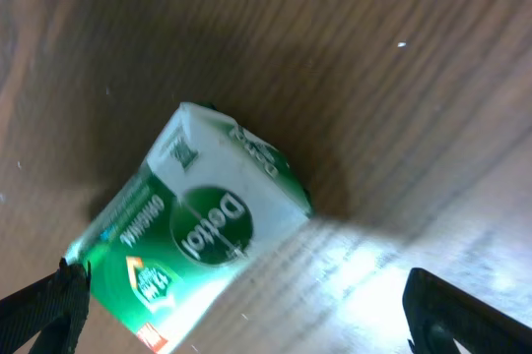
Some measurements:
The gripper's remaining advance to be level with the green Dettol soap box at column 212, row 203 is 1.7 centimetres.
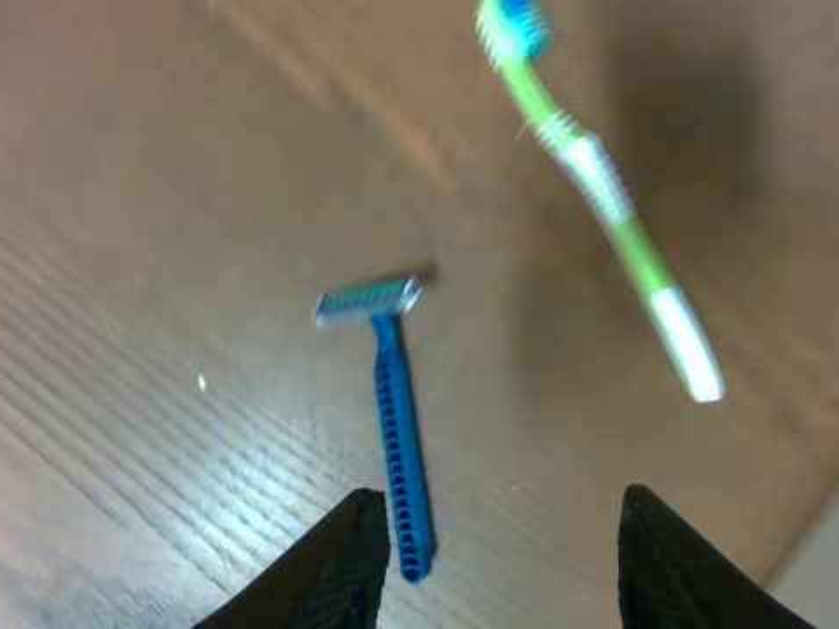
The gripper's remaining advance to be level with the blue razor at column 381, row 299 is 12.9 centimetres.
